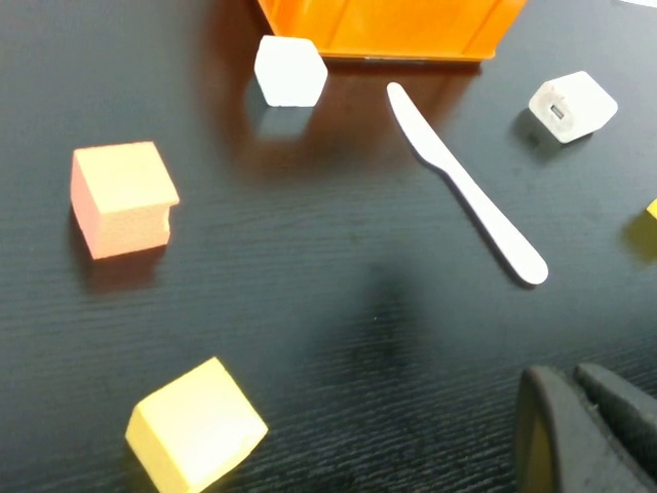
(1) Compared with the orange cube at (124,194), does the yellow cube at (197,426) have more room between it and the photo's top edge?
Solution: Yes
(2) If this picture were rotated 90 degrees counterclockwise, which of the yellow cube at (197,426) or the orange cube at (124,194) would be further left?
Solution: The orange cube
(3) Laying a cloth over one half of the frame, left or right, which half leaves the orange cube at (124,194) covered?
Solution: Left
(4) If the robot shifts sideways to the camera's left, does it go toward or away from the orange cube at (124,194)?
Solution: Toward
